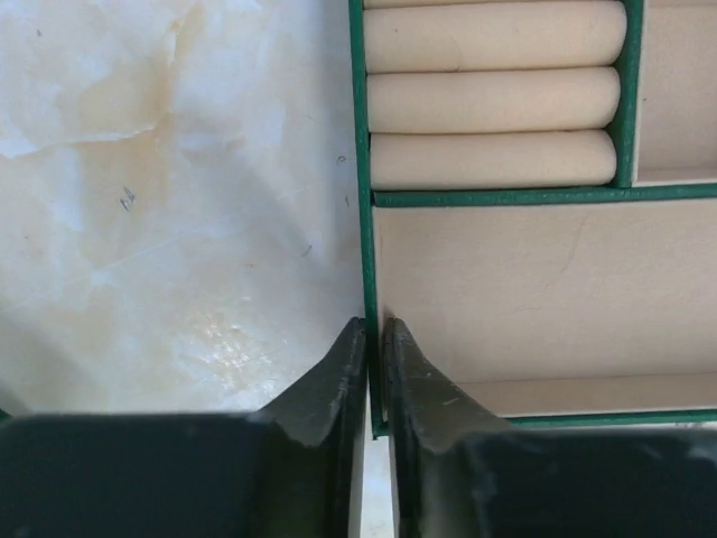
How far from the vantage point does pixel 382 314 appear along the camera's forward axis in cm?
14.8

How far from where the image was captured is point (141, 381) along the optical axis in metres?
0.163

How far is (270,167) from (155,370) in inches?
3.07

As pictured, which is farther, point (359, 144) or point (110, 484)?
point (359, 144)

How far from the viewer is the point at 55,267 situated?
15.4cm

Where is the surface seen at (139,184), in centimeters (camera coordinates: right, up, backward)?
(-6.6, 2.5, -14.7)

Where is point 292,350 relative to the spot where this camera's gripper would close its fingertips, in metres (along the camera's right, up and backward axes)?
(-0.027, -0.007, -0.009)

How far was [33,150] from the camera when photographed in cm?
14.6

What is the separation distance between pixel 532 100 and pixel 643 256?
0.203ft

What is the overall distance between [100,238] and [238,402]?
0.224 ft

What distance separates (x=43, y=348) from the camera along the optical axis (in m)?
0.162

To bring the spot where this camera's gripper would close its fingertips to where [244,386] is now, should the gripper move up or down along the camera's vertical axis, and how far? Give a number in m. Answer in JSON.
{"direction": "down", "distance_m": 0.020}

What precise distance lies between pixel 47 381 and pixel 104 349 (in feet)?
0.080

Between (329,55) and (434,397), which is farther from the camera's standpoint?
(329,55)

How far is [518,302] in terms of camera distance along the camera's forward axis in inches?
5.81

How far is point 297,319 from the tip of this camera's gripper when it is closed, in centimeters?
2.6

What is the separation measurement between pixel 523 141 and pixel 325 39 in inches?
2.42

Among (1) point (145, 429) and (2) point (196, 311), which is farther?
(2) point (196, 311)

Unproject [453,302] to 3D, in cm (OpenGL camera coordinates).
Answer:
(2.9, -1.0, -14.9)

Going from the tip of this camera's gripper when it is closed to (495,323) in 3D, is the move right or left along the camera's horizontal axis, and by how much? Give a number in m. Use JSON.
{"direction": "right", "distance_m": 0.037}

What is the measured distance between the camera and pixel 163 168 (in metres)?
0.145

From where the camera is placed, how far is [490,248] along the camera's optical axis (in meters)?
0.144

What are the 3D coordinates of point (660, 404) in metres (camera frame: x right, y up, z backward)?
(0.092, -0.041, -0.143)

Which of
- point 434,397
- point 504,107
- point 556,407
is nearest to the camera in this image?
point 434,397

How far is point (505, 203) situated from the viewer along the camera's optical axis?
0.127 metres

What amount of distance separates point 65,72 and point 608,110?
0.149 metres

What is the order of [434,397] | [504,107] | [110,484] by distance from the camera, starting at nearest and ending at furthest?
[110,484] → [434,397] → [504,107]
